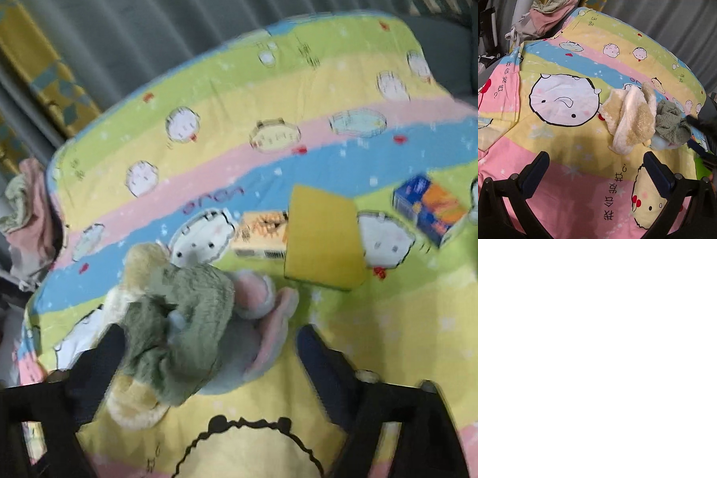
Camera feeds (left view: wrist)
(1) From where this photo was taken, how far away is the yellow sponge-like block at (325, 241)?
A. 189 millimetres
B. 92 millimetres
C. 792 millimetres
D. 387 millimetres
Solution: A. 189 millimetres
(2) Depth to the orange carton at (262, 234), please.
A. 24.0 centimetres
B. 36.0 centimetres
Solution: A. 24.0 centimetres
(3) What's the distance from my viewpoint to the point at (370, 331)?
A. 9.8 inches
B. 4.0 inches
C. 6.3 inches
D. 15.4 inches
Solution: C. 6.3 inches
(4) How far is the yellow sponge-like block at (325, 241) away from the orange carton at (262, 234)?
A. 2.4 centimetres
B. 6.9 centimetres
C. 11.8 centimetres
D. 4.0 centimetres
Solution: B. 6.9 centimetres
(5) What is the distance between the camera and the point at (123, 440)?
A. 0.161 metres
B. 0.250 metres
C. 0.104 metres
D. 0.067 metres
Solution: A. 0.161 metres
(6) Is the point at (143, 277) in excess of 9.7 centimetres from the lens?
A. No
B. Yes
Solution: B. Yes
